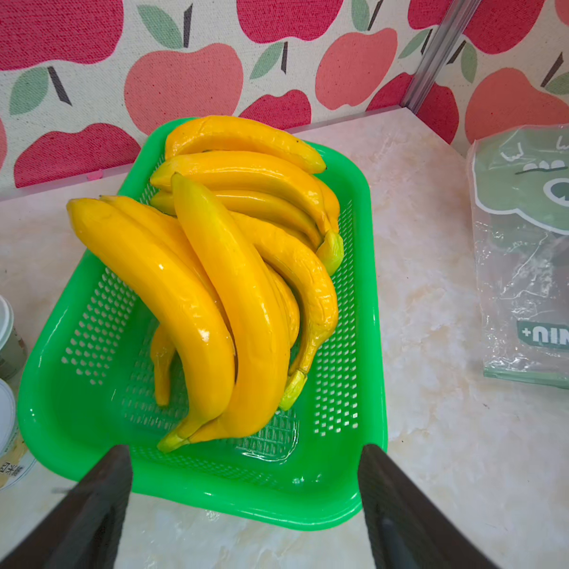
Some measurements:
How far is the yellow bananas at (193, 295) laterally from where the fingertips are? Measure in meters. 0.034 m to the left
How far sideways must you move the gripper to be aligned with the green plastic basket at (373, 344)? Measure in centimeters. 10.6 cm to the right
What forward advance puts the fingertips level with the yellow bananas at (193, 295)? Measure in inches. ~4.2 in
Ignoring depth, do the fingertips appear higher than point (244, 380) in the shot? no
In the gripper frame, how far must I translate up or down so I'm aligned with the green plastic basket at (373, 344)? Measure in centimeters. 8.2 cm down
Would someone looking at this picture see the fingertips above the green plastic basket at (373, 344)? no
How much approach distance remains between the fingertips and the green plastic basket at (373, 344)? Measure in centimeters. ~15.7 cm
